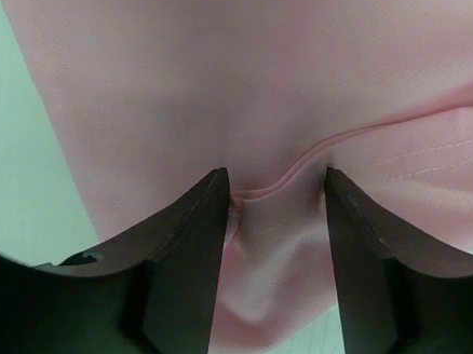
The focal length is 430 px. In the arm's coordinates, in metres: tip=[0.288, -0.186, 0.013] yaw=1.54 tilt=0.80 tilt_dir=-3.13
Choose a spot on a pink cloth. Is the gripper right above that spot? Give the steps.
Pink cloth: at (405, 27)
Where the gripper would land: (275, 177)
Offset right in the image ≈ 0.042 m
Offset up in the image ≈ 0.051 m
Image right, in the arm's axes = (cos(yaw), sin(yaw)) = (cos(1.54), sin(1.54)) = (0.031, 1.000)
Image up, in the arm's axes = (-sin(yaw), cos(yaw)) = (-1.000, 0.031)
Move = offset right · image right + offset up · image up = 0.042 · (0.031, 1.000) + 0.051 · (-1.000, 0.031) = (-0.050, 0.044) m
Goal = tip + move = (0.288, -0.186) + (-0.050, 0.044) = (0.238, -0.142) m
Distance to move = √((-0.050)² + 0.044²) = 0.067 m
Lined up (within 0.02 m)? 0.067 ≥ 0.02, so no
